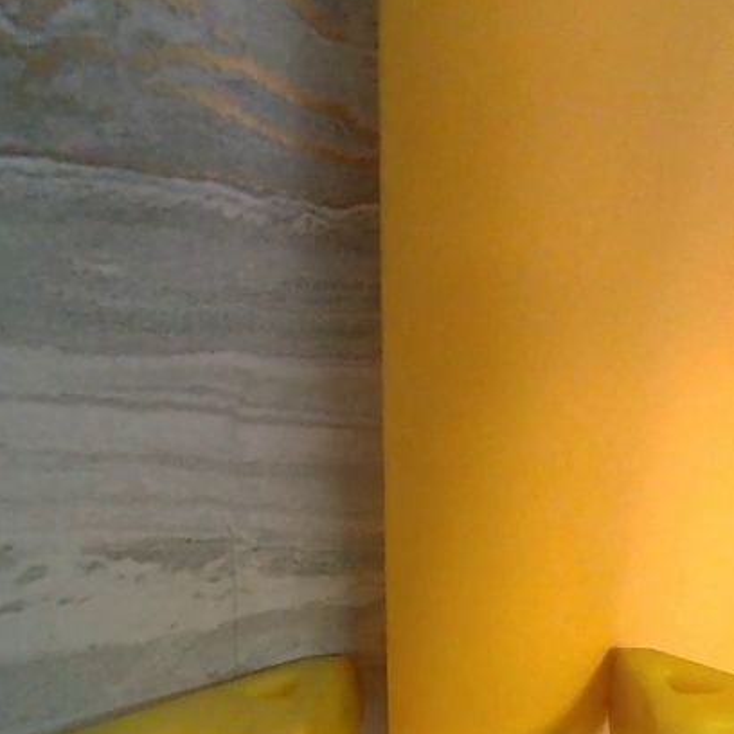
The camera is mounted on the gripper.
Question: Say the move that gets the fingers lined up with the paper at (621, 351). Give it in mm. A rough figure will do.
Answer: I'd say 17 mm right and 43 mm up.

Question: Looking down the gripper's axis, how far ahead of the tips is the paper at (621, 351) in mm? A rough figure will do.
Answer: 11 mm.

